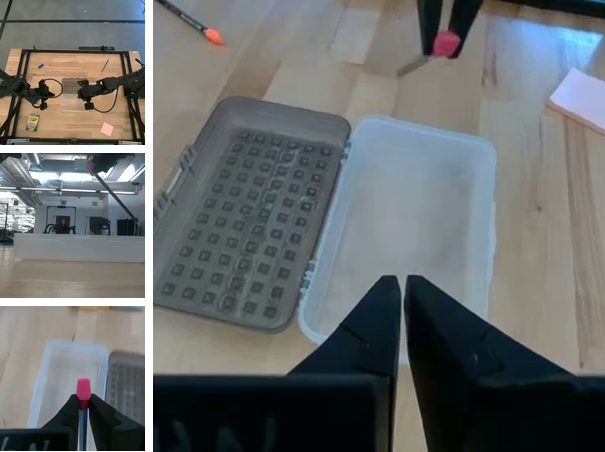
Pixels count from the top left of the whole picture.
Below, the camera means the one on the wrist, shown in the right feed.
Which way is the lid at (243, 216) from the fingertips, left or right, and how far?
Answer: left 4.5 inches
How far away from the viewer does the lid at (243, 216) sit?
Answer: ~14.0 inches
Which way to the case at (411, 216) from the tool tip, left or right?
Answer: right
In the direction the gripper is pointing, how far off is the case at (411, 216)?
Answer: ~10.3 inches
